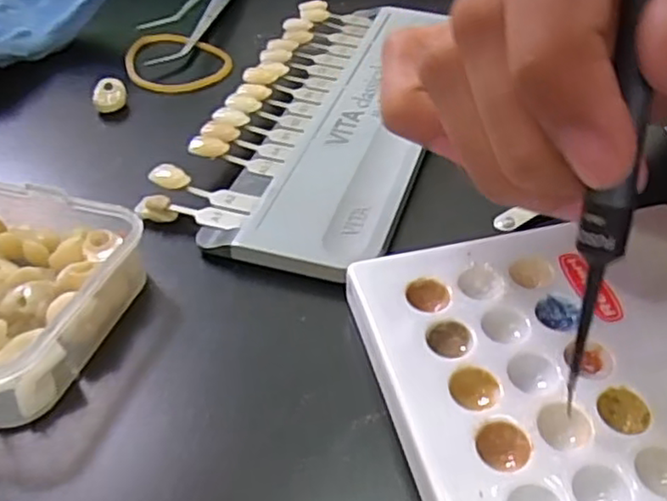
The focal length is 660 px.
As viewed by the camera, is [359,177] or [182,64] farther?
[182,64]

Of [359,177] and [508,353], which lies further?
[359,177]

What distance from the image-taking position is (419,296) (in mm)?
156

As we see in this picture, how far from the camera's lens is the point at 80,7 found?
0.26 m

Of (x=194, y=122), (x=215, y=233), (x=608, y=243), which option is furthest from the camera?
(x=194, y=122)

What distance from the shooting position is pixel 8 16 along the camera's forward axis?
253 mm

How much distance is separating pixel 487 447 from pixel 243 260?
8.1 centimetres

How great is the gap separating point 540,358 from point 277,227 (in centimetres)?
7.7

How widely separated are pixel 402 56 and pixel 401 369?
0.07 metres

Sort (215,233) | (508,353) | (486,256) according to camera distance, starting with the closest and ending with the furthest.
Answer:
(508,353)
(486,256)
(215,233)

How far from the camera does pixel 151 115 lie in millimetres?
243

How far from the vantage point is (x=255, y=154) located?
20.7 centimetres

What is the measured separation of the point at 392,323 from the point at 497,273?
31 millimetres

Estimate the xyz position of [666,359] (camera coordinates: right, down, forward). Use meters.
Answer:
(0.072, 0.023, 0.135)

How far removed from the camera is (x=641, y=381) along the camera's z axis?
132 millimetres

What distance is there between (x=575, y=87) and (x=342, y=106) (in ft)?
0.42

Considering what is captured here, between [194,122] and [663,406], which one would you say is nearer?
[663,406]

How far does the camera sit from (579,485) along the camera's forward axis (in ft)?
0.39

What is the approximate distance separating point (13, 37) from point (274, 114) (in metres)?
0.10

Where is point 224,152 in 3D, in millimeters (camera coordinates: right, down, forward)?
(-32, -29, 203)

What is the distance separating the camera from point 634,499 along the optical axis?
0.11 meters

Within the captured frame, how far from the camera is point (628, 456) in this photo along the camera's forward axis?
12.1 cm

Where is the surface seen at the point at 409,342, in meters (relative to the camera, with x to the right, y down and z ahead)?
(0.017, 0.020, 0.142)
